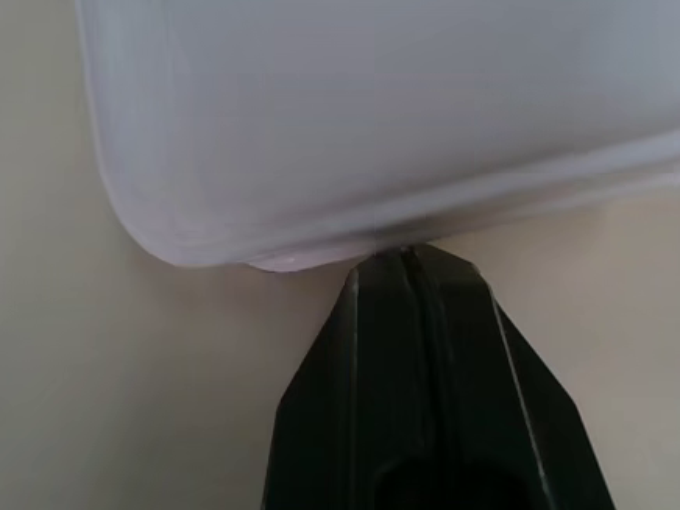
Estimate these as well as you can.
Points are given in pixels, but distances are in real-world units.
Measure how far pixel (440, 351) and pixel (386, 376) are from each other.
Approximately 0.006m.

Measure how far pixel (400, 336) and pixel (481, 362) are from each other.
Approximately 0.009m.

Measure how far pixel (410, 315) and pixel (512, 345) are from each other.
Approximately 0.012m.

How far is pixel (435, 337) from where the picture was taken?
Approximately 0.065m.

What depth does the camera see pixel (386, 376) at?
Approximately 0.061m.

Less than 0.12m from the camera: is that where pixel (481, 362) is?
Yes.

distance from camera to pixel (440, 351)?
Approximately 0.063m.

